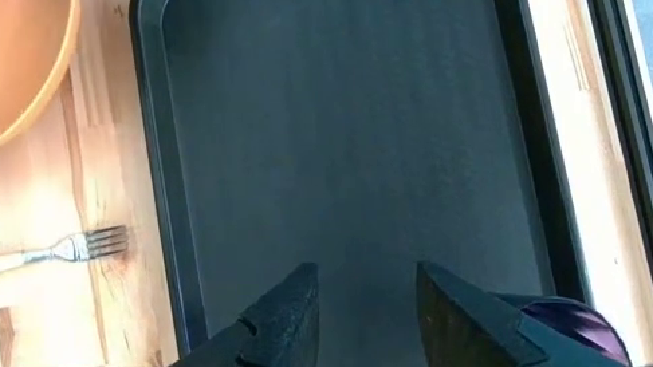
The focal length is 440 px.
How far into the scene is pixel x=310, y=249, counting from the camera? 385 millimeters
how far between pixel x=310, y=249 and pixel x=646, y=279 320 millimeters
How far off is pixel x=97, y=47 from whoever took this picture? 401 millimeters
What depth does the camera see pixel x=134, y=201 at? 386 millimeters
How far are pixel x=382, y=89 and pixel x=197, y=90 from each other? 169 millimeters
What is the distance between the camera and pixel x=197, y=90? 398 millimeters
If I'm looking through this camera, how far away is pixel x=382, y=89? 408 millimeters
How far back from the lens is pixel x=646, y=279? 400 millimeters
